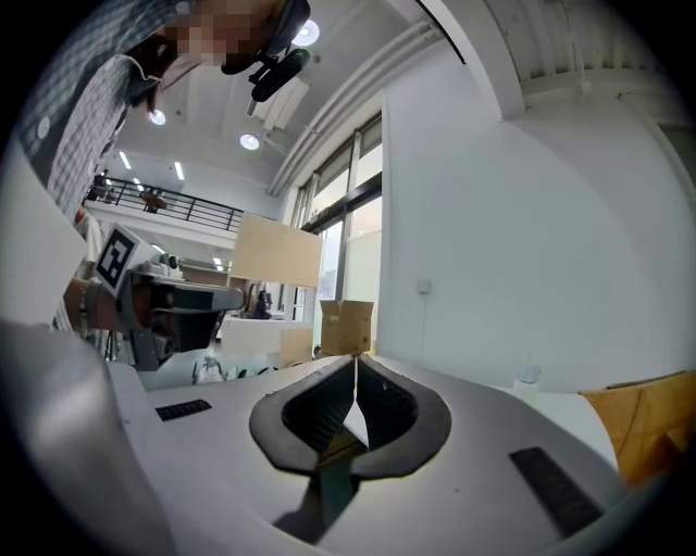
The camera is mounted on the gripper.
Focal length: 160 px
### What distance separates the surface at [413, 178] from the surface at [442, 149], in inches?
13.2 in.

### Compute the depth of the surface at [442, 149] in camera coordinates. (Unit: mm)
1017 mm.

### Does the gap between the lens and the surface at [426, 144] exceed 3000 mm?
No.

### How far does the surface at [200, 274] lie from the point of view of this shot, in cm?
528.8 cm.

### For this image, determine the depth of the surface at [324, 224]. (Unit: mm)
2787 mm.

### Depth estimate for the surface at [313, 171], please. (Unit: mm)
3926 mm.

